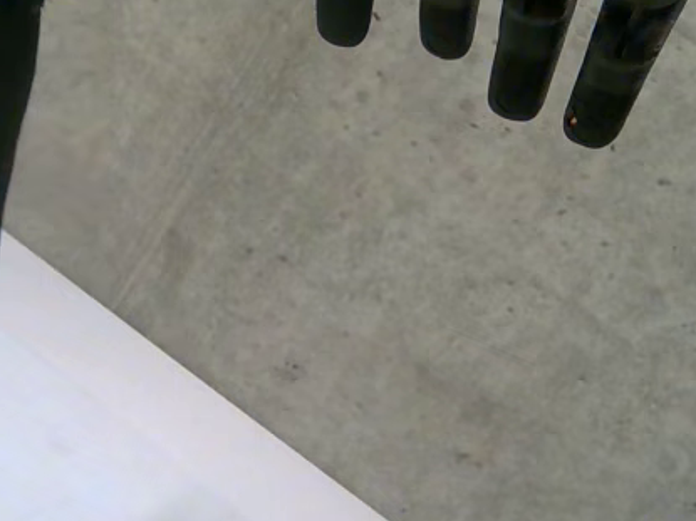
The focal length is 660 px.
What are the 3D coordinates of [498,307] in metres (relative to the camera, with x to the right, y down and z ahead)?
(0.153, 0.048, 0.681)

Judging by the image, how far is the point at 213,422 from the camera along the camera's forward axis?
2.204ft

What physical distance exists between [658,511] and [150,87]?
69.6 cm

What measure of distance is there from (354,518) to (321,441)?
90 millimetres

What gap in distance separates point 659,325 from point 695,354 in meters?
0.04

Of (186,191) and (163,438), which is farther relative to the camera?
(186,191)

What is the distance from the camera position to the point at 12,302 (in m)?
0.64

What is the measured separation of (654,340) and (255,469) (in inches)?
16.32

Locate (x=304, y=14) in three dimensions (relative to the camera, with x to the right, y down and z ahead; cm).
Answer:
(-4.5, -25.3, 69.1)

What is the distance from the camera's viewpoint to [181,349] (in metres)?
0.74

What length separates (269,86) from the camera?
70.3cm

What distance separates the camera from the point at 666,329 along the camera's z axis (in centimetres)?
65.7

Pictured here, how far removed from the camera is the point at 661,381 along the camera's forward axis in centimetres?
66.1

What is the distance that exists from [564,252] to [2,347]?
53.6cm

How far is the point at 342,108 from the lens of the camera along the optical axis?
0.69 m

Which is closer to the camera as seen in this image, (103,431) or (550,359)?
(103,431)

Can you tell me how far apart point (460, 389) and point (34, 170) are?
54.1 cm

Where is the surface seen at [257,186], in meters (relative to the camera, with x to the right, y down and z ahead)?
(-0.098, -0.079, 0.712)

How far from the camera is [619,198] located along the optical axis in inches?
25.82

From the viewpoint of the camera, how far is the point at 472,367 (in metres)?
0.69

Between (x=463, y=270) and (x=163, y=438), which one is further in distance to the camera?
(x=463, y=270)
